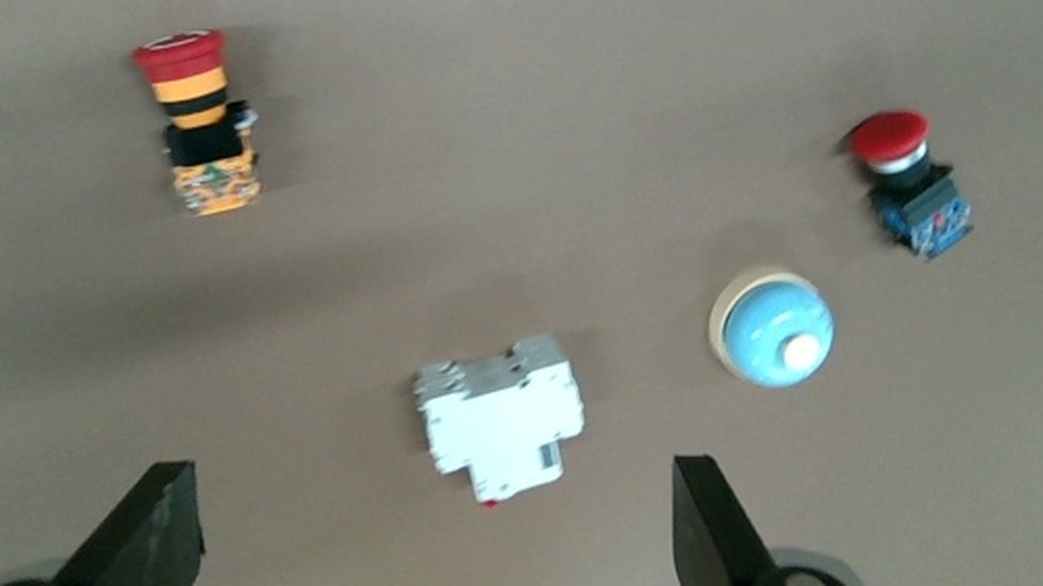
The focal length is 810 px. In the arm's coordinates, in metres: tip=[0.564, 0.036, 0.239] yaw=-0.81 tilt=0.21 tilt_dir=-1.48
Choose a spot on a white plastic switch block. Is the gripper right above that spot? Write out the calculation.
White plastic switch block: pixel (499, 413)
Going straight down, the gripper lands at: (377, 181)
Error right in the image ≈ 0.054 m
Error up in the image ≈ -0.116 m
Image right, in the arm's axes = (cos(yaw), sin(yaw)) = (cos(-0.81), sin(-0.81)) = (0.689, -0.724)
Image up, in the arm's axes = (-sin(yaw), cos(yaw)) = (0.724, 0.689)
Move = error right × image right + error up × image up = 0.054 × (0.689, -0.724) + (-0.116) × (0.724, 0.689) = (-0.047, -0.119) m
New position = tip + move = (0.564, 0.036) + (-0.047, -0.119) = (0.517, -0.083) m
Length of the move = √((-0.047)² + (-0.119)²) = 0.128 m
Lined up (within 0.02 m)? 0.128 ≥ 0.02, so no
